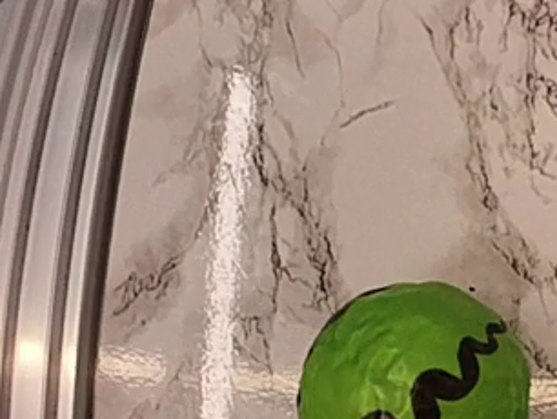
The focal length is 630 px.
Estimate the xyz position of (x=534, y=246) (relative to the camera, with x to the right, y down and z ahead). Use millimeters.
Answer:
(107, 17, 249)

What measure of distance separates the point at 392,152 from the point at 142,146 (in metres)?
0.12

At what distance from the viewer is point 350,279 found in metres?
0.27

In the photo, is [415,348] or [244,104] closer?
[415,348]

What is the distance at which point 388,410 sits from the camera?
170mm

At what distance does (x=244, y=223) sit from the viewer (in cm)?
28.4

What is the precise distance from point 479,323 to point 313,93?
0.15 m

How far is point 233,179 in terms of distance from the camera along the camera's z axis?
290 mm

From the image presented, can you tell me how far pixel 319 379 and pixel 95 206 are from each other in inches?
6.51

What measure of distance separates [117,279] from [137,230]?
0.03m

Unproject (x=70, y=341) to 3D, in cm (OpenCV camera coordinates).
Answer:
(-10.2, 6.4, 29.0)

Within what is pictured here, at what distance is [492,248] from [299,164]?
0.307 feet

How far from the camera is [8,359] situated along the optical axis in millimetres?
296

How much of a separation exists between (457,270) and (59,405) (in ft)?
0.65

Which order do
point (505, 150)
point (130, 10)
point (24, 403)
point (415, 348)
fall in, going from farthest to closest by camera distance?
1. point (130, 10)
2. point (24, 403)
3. point (505, 150)
4. point (415, 348)

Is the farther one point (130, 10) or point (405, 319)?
point (130, 10)

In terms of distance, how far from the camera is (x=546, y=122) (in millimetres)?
261

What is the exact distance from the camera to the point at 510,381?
0.18m

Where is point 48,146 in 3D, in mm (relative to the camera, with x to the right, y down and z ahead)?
(-124, -31, 321)

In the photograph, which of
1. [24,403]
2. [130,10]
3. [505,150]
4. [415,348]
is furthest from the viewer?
[130,10]

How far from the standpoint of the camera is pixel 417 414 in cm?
16.8

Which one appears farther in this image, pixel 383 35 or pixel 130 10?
pixel 130 10

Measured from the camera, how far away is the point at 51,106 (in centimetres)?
32.7
